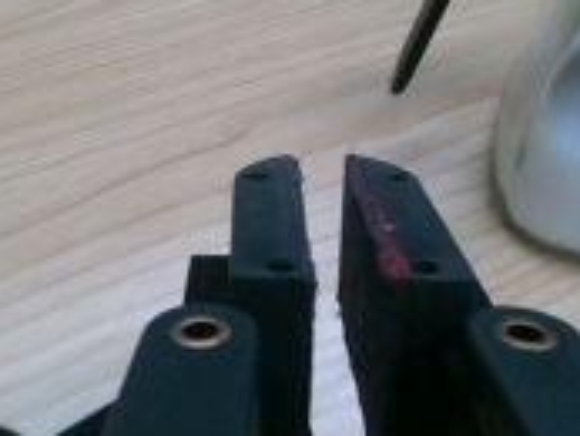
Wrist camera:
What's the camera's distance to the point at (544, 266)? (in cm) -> Approx. 18.7 cm.
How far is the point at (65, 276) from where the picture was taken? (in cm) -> Approx. 16.5 cm.
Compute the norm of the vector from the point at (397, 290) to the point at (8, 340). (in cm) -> Approx. 10.5 cm.
